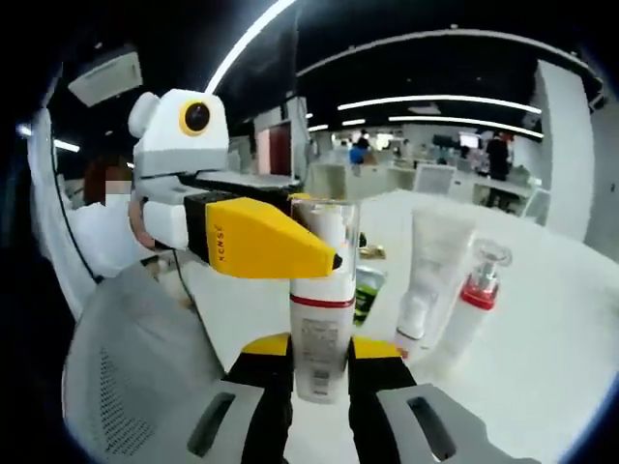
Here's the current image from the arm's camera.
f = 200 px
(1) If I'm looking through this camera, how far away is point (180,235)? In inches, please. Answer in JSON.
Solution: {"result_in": 2.9}
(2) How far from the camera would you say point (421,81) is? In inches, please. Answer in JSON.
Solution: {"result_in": 109.8}
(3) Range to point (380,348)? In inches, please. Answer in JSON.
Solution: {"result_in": 3.5}
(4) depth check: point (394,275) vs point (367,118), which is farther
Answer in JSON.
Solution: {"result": "point (367,118)"}
